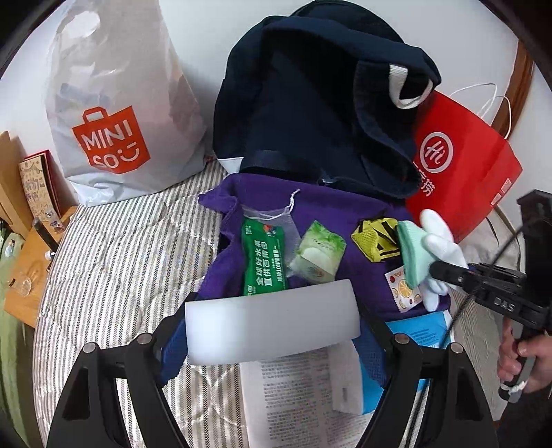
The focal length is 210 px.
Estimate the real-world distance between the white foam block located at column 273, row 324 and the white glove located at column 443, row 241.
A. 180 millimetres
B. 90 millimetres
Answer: A
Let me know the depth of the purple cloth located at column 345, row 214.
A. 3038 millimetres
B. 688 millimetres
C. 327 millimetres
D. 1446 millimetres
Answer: C
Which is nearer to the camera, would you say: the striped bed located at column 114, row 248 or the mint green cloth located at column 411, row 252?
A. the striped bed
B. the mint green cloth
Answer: B
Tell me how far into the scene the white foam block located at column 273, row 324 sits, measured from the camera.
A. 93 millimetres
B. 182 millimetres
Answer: A
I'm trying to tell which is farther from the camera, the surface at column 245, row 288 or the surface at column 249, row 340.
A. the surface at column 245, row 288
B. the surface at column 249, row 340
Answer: A
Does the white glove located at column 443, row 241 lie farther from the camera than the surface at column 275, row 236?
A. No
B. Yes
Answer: A
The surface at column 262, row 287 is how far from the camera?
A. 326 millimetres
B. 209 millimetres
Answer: B
